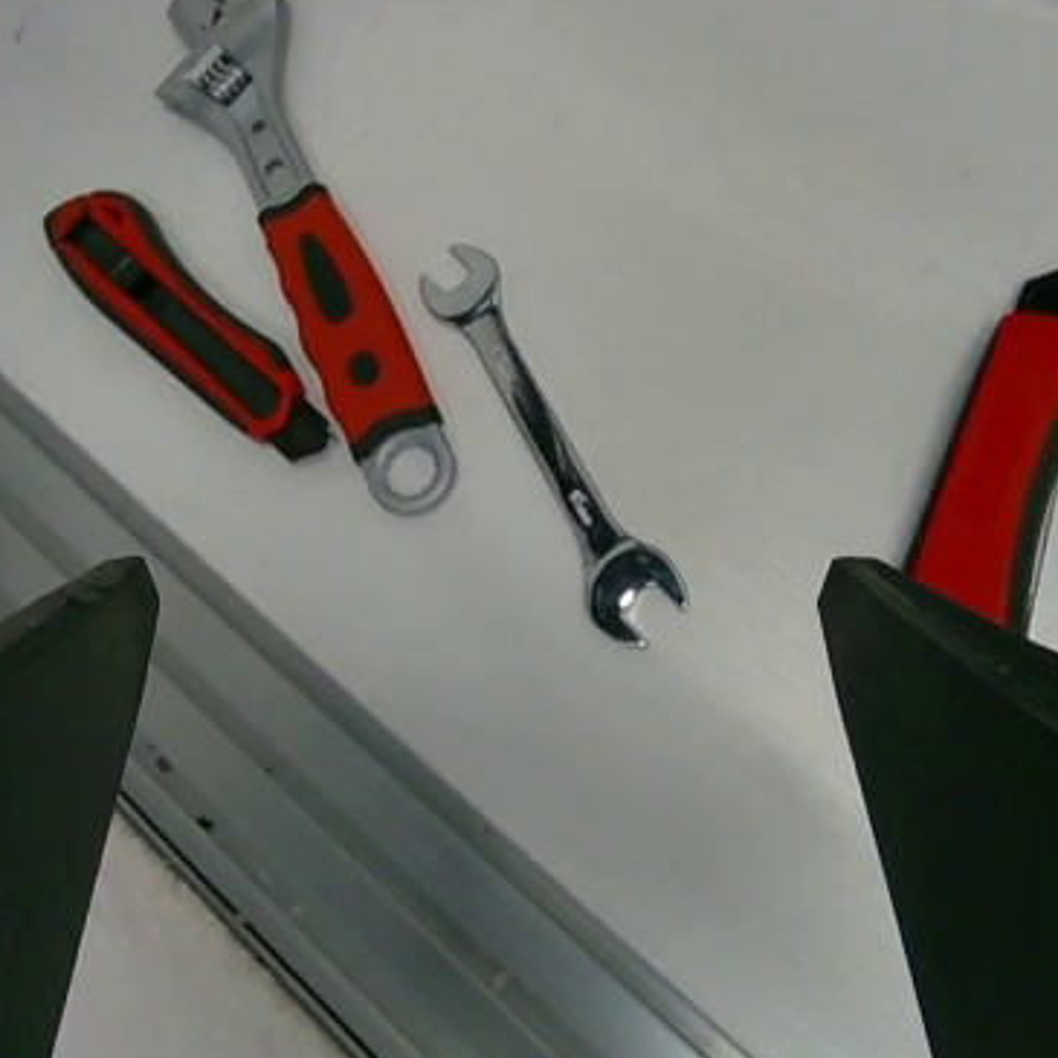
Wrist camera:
need width of the red-and-black utility knife @ [108, 239]
Around 30 millimetres
